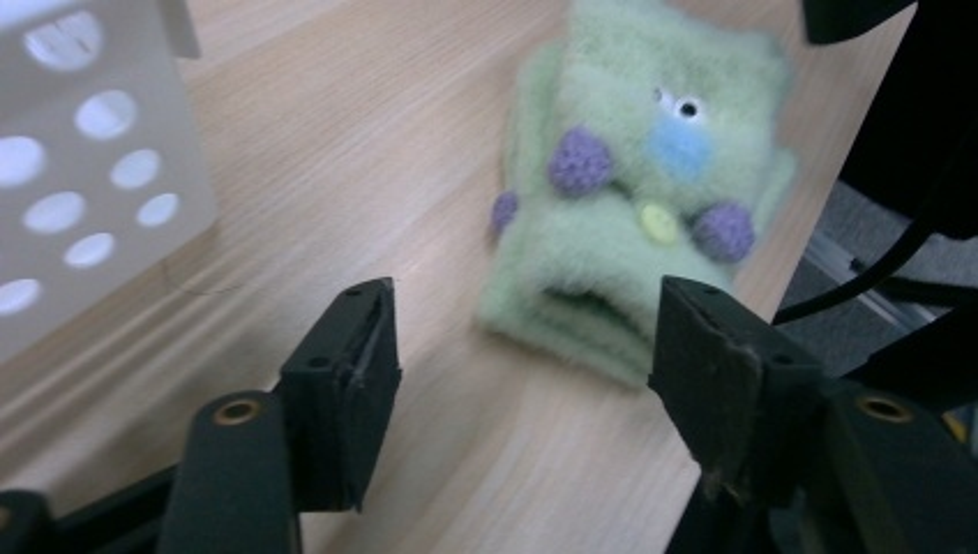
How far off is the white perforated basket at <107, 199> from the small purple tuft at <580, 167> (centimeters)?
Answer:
10.3
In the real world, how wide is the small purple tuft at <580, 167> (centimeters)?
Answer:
1.6
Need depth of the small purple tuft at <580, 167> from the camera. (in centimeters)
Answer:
12.8
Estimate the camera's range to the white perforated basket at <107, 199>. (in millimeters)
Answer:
95
